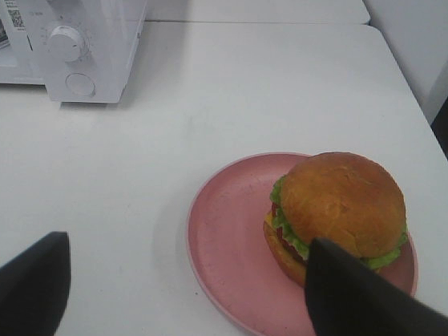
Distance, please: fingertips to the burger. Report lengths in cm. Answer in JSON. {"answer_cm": 20.8}
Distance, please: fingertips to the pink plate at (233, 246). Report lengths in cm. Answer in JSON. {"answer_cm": 26.5}
